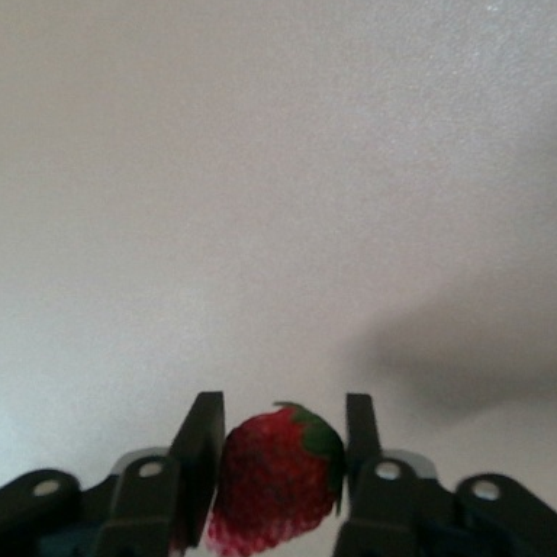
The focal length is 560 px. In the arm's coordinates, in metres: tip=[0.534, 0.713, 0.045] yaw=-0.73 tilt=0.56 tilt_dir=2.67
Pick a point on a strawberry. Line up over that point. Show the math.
Strawberry: at (282, 466)
Going straight down, the gripper lands at: (351, 365)
Error right in the picture ≈ 0.015 m, after correcting for the viewing angle (in raw pixels, the point is left of the landing spot)
Error up in the picture ≈ 0.008 m, after correcting for the viewing angle (in raw pixels, the point is below the landing spot)
Picture right, in the arm's axes = (cos(yaw), sin(yaw)) = (cos(-0.73), sin(-0.73)) = (0.745, -0.667)
Picture up, in the arm's axes = (-sin(yaw), cos(yaw)) = (0.667, 0.745)
Move = error right * picture right + error up * picture up = 0.015 * (0.745, -0.667) + 0.008 * (0.667, 0.745) = (0.017, -0.004) m
Target = tip + move = (0.534, 0.713) + (0.017, -0.004) = (0.551, 0.709) m
Distance to move = sqrt(0.017^2 + (-0.004)^2) = 0.017 m
Lined up before the move (within 0.02 m)? 0.017 < 0.02, so yes
